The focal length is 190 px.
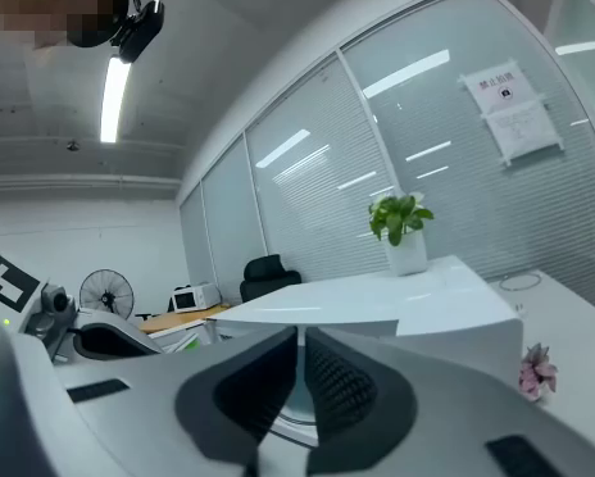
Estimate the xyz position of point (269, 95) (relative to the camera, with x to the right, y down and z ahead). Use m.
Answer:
(-0.256, -1.267, 1.463)

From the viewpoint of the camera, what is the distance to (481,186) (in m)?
0.651

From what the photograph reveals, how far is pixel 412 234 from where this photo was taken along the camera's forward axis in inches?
10.48

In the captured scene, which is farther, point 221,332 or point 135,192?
point 135,192

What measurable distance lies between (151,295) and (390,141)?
11.718 feet

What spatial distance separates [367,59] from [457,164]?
87.9 cm

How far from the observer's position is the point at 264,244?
63.26 inches

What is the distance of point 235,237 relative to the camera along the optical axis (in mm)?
1926

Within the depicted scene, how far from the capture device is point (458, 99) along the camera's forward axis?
2.111 ft

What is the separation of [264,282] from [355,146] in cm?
110.2

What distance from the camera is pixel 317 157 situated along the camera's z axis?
47.99 inches

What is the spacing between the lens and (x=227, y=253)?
204.7 cm

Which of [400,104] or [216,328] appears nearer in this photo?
[216,328]

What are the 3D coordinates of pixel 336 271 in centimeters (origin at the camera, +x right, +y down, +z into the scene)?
(24.4, 20.6, 118.3)

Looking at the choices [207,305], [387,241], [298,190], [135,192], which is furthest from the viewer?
[135,192]

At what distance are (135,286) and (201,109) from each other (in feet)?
9.440

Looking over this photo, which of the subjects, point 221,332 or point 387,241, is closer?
point 387,241

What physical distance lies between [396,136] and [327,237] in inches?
28.33

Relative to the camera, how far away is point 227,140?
6.305 ft

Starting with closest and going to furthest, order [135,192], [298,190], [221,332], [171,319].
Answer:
[221,332]
[298,190]
[171,319]
[135,192]

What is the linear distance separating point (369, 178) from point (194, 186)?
2503 mm

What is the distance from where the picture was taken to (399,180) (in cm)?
89.8

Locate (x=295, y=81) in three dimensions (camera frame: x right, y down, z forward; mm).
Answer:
(-26, -1234, 1255)
